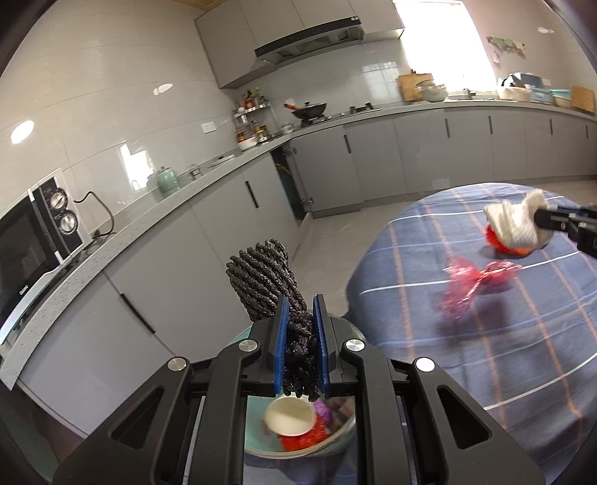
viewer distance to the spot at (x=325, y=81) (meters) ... 1.8
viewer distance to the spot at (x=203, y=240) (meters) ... 0.8
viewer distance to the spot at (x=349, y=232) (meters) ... 1.7
